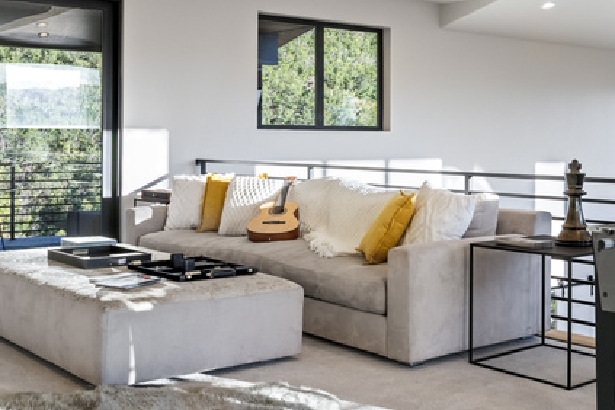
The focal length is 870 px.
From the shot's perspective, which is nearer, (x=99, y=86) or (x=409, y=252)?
(x=409, y=252)

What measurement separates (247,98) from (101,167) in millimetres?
1421

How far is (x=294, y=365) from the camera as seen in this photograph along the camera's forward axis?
3.95 meters

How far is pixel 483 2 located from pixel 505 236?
4.54 m

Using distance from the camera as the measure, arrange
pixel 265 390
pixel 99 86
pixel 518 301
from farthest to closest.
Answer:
pixel 99 86
pixel 518 301
pixel 265 390

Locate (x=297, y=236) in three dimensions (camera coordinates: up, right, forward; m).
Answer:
(-0.18, -0.05, 5.21)

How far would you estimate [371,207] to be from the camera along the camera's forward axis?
4.62 m

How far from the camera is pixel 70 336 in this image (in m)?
3.73

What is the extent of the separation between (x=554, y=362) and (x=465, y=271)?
58 cm

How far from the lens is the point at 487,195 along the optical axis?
4441 mm

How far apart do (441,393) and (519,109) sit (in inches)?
259

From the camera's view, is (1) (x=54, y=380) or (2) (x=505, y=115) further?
(2) (x=505, y=115)

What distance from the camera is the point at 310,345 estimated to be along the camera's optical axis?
433 cm

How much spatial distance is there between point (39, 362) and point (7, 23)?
329 centimetres

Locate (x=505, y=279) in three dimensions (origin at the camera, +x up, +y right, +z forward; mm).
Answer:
(-362, 967, 4227)

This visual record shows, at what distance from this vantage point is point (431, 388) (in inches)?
141

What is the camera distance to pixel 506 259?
13.8ft

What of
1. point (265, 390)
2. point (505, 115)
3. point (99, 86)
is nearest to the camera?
point (265, 390)

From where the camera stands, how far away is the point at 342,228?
4696 mm

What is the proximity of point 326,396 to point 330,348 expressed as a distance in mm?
822

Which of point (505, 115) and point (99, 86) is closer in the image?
point (99, 86)

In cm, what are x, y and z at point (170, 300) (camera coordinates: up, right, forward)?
(-39, -56, 368)

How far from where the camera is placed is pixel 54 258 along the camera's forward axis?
4.52 m
